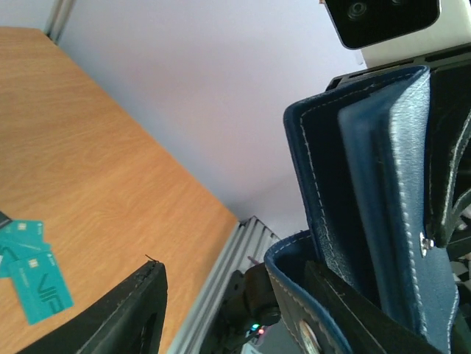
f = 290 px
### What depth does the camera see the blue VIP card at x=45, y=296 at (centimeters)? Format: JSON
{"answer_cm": 37.3}

